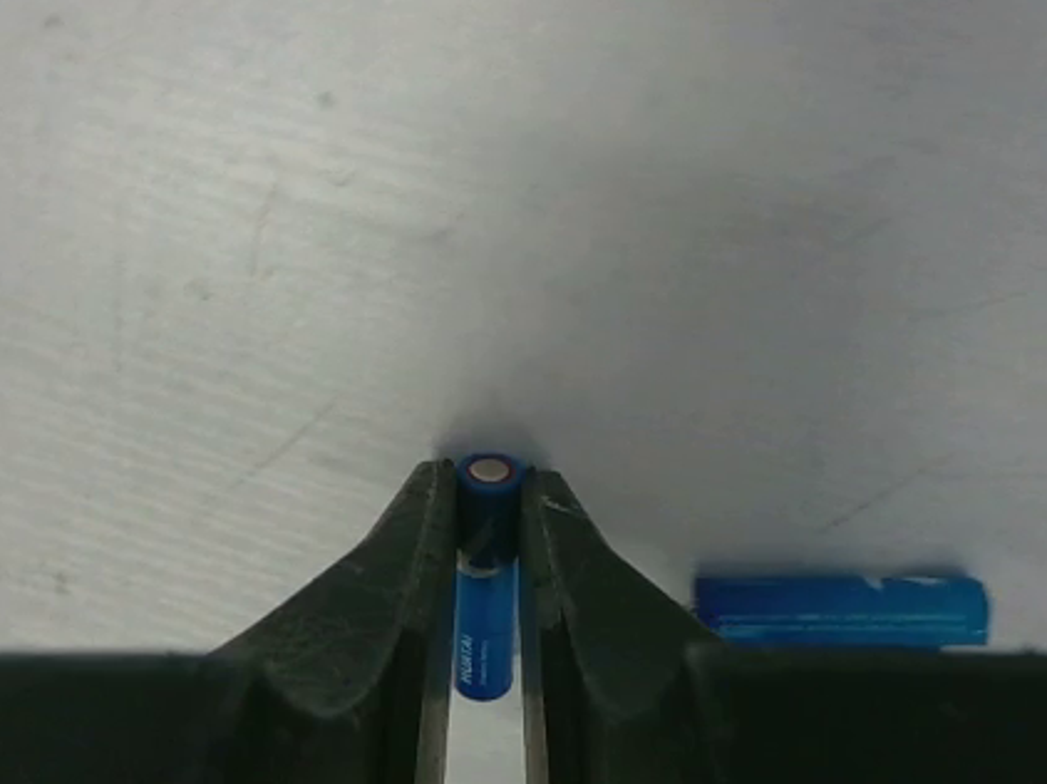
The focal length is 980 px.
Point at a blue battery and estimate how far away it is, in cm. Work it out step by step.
Location: (487, 480)
Edges: (488, 698), (491, 455)
Apparent size = √((491 - 488)² + (698 - 455)²) = 243 px
Physical size ≈ 3.8 cm
Distance = focal length · physical size / apparent size = 980 · 3.8 / 243 = 15.3 cm
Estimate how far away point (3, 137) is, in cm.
13.2
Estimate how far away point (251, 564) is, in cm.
16.3
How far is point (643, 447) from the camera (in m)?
0.14
